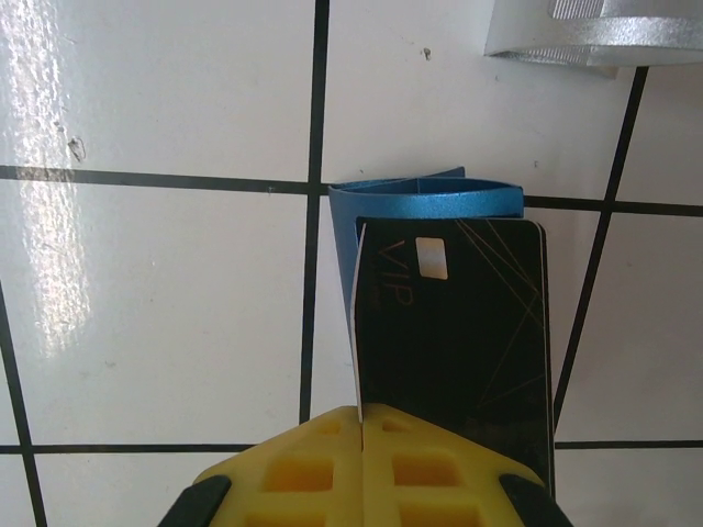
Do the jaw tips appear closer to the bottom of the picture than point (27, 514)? No
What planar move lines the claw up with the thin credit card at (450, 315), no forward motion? Right: 2.1 centimeters, then up: 1.6 centimeters
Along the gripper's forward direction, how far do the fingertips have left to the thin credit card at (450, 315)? Roughly 1.9 centimeters
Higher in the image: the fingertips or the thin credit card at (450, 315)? The thin credit card at (450, 315)
